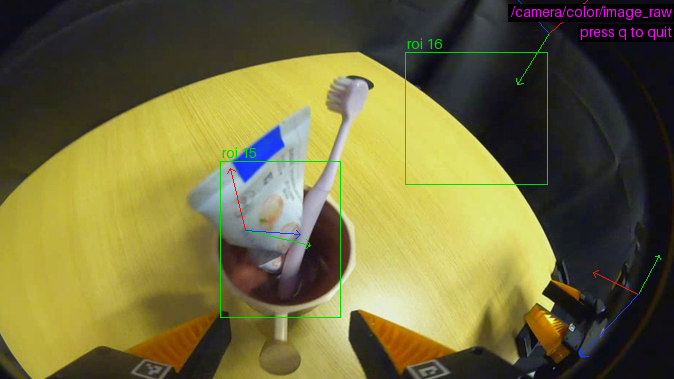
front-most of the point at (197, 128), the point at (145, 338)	the point at (145, 338)
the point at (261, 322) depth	16.7 cm
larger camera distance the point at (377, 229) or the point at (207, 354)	the point at (377, 229)
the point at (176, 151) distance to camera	23.4 cm
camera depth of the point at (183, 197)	20.7 cm
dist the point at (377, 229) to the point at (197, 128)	26.4 cm
